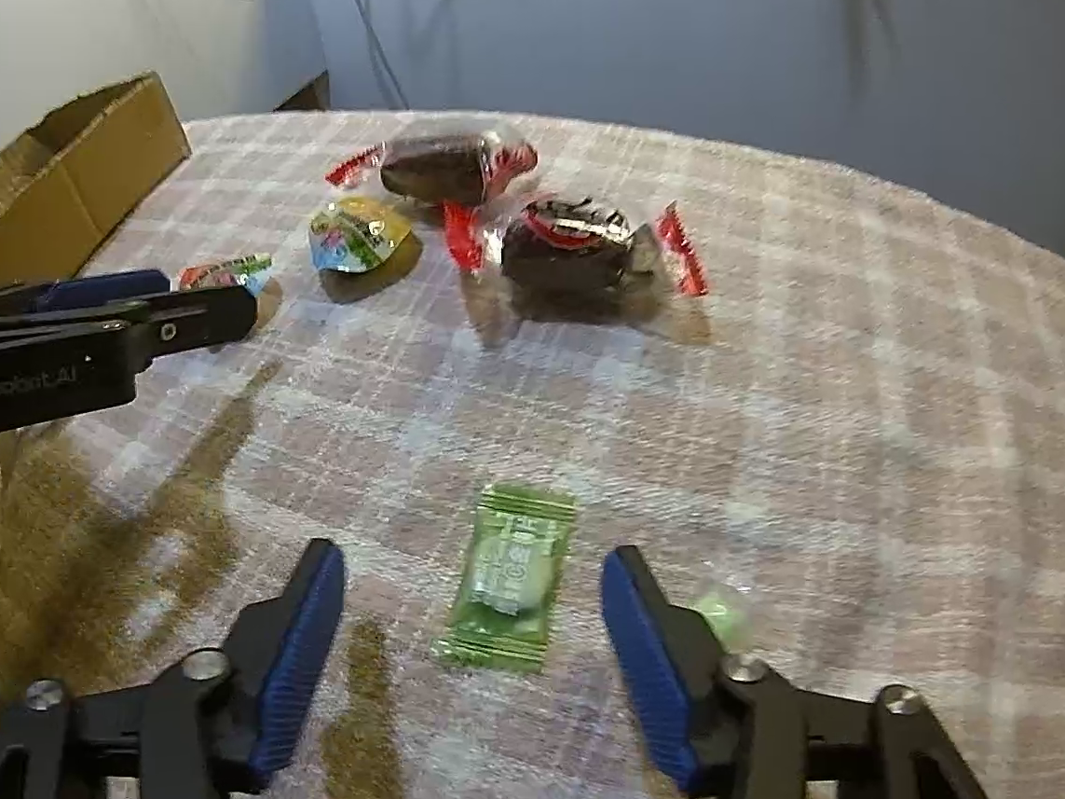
<question>Tell me if the green packet near (522,529) would slide into a 5 centimeters opening without touching the sides. (yes/no)</question>
<answer>Yes</answer>
